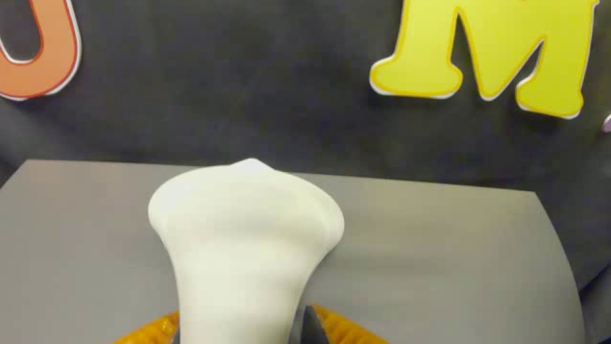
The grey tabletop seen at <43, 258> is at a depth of 13.4 centimetres.
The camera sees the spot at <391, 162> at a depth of 43.0 centimetres.
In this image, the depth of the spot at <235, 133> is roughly 40.3 centimetres.
